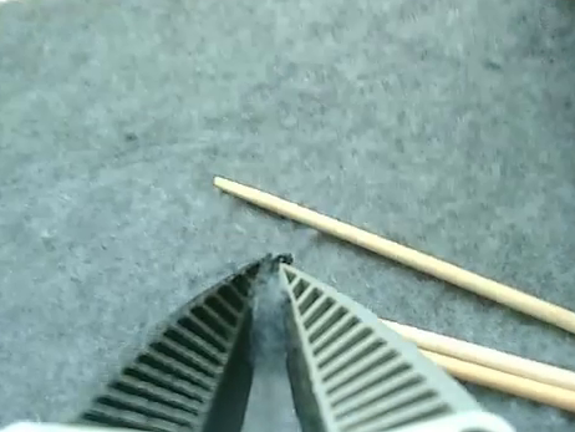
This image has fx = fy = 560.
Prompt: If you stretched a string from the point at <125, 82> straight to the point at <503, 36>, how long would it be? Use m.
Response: About 0.178 metres.

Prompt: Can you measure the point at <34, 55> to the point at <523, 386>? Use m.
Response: They're about 0.290 metres apart.

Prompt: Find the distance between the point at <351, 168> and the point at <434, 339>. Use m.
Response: I get 0.072 metres.

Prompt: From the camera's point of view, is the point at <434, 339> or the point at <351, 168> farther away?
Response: The farther one is the point at <351, 168>.

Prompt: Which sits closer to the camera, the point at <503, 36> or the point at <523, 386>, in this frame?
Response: It's the point at <523, 386>.

